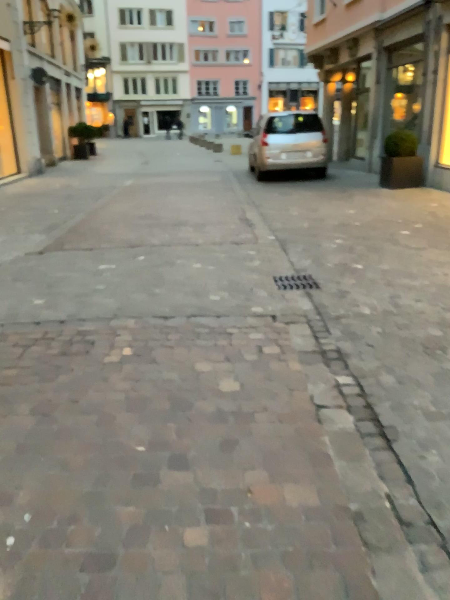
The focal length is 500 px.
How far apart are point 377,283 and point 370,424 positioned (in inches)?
84.5

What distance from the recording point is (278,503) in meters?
1.83

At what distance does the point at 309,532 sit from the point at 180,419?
2.81 ft

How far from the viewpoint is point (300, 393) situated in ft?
8.45

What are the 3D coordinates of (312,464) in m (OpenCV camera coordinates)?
(0.36, 0.69, 2.04)

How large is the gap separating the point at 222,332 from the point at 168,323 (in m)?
0.42

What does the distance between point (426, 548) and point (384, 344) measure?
158 centimetres

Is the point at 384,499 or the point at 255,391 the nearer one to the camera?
the point at 384,499

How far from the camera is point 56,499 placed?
1869 millimetres

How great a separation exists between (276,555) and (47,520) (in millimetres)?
809

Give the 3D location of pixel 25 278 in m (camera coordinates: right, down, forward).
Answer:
(-1.87, -0.14, 4.74)

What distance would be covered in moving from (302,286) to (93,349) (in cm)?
190

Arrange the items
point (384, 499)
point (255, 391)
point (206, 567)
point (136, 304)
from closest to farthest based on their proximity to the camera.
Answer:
point (206, 567), point (384, 499), point (255, 391), point (136, 304)

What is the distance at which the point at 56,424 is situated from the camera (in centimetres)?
234

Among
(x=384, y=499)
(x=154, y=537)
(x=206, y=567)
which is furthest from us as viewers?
(x=384, y=499)

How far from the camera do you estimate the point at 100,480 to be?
196 cm

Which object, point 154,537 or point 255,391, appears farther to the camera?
point 255,391

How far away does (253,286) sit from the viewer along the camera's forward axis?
169 inches

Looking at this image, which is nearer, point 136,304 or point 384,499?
point 384,499

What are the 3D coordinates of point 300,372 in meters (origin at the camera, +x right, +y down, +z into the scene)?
(0.42, 0.44, 2.80)

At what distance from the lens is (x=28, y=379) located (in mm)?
2770

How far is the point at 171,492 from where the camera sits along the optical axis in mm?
1896

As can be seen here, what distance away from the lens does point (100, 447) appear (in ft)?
7.10
